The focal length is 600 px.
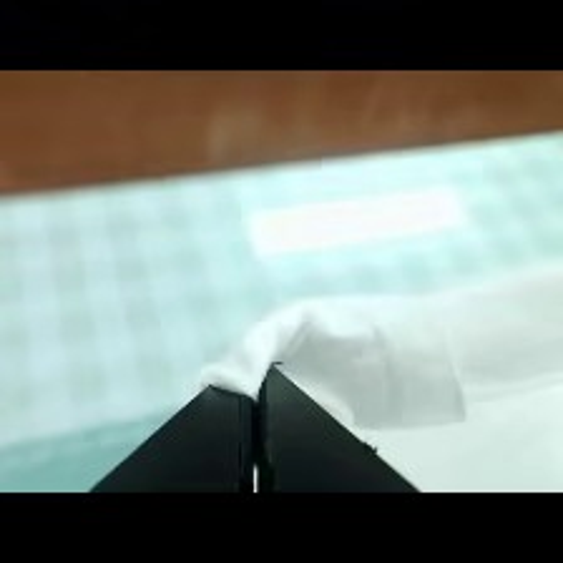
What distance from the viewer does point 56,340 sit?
695 millimetres

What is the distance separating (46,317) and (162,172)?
0.277 meters

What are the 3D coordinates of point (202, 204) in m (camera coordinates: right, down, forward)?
(-0.084, -0.121, 0.843)

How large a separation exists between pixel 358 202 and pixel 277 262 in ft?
0.572

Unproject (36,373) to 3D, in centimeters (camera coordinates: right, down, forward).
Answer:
(-25.0, 9.1, 66.9)

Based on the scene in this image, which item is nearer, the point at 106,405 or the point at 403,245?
the point at 106,405

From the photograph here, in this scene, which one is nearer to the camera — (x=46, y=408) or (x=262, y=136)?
(x=46, y=408)

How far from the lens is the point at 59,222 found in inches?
31.15

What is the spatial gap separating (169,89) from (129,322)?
0.325 meters

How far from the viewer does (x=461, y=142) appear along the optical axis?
0.998 meters

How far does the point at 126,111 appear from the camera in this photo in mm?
828

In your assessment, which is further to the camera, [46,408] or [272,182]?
[272,182]

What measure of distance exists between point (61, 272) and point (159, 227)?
5.58 inches

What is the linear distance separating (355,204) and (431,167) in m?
0.164

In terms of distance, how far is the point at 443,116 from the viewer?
3.151ft

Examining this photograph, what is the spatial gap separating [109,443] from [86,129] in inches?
17.24

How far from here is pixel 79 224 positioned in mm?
794

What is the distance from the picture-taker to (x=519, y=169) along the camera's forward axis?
3.230 ft

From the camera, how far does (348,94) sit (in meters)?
0.889

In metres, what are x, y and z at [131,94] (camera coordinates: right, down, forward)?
(-0.174, -0.263, 0.804)

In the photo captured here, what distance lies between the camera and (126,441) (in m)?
0.639
